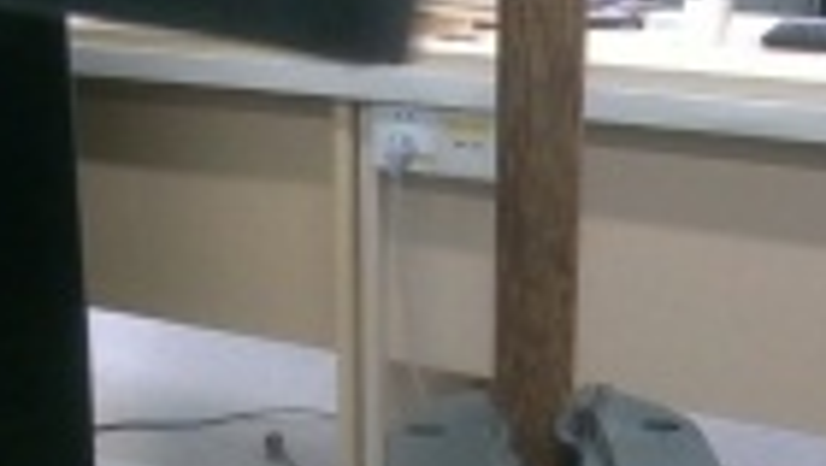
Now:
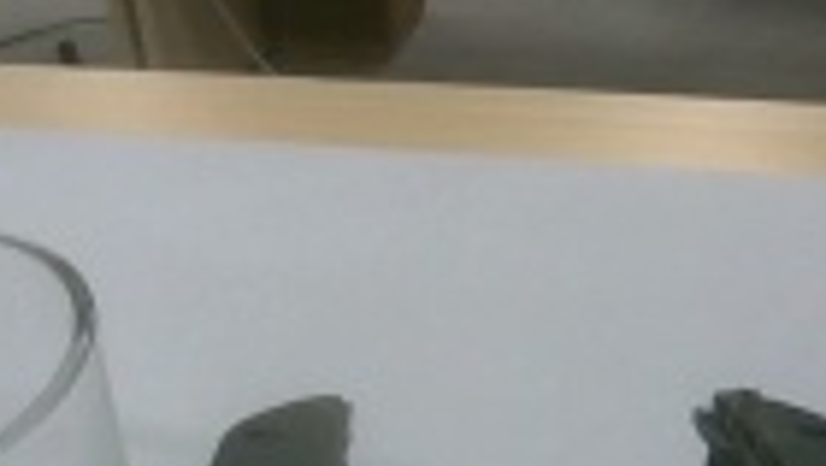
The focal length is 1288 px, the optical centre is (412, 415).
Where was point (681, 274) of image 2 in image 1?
out of view
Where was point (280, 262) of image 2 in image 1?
out of view
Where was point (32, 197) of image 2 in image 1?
out of view
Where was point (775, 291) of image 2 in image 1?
out of view
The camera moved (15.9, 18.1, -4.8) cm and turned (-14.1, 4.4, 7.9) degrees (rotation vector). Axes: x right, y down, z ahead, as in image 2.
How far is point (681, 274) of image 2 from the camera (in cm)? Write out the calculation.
In image 1: out of view, so can't triangulate
Estimated depth ≈ 33.1 cm
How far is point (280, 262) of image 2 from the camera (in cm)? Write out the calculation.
In image 1: out of view, so can't triangulate
Estimated depth ≈ 35.2 cm
